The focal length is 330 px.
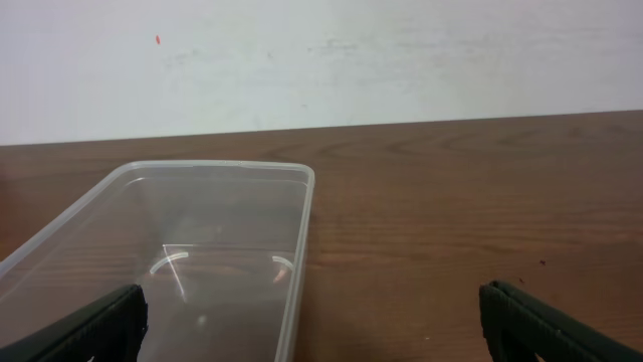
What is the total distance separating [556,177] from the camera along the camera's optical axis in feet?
1.50

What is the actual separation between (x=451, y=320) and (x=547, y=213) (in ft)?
0.70

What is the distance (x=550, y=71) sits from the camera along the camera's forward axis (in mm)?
603

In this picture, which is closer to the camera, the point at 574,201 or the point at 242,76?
the point at 574,201

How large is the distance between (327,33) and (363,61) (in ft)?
0.26

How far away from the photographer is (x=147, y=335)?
0.27 meters

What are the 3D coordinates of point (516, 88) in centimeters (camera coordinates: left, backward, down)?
(-36.7, -61.5, -17.7)

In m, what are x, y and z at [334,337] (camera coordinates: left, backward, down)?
(-0.008, -0.264, 0.126)

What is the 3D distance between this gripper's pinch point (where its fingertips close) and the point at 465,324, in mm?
227

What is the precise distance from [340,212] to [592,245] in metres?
0.27

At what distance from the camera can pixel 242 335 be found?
26.7 centimetres

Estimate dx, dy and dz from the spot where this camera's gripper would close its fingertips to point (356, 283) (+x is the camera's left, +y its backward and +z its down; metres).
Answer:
(-0.032, -0.214, 0.062)

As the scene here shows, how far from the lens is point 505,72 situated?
59.7 cm

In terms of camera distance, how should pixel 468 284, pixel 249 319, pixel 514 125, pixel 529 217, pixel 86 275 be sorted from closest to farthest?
pixel 249 319
pixel 468 284
pixel 86 275
pixel 529 217
pixel 514 125

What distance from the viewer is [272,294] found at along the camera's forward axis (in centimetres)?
30.1

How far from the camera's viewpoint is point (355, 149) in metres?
0.55

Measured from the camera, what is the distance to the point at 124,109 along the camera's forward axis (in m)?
0.58

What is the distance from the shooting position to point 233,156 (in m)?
0.54

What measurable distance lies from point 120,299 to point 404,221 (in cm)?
33.7

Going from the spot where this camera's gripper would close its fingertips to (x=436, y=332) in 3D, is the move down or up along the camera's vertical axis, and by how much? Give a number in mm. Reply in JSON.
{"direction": "down", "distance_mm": 89}

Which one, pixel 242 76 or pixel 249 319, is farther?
pixel 242 76

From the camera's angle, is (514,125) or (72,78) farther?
(514,125)

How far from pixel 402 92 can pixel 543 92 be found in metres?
0.28

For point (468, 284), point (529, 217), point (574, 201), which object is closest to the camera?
point (468, 284)

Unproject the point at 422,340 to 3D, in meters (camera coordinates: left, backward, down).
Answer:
(-0.079, -0.259, 0.126)

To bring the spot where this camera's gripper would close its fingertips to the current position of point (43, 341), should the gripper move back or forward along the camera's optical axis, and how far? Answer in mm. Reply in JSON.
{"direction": "back", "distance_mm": 33}

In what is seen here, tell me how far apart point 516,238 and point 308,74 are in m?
0.41
